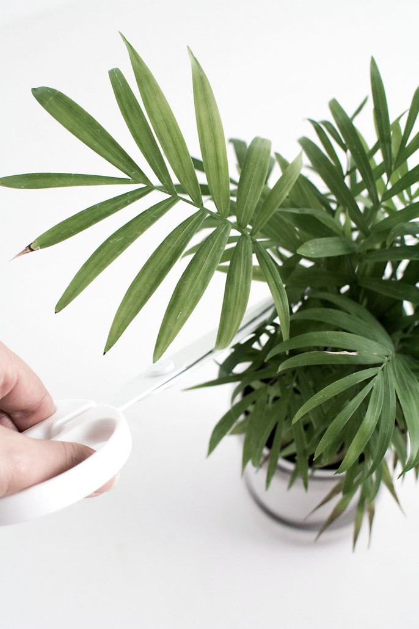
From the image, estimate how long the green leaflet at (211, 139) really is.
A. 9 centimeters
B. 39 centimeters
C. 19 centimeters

A.

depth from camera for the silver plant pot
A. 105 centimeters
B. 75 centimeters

B.

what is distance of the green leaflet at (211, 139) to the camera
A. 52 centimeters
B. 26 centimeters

A.

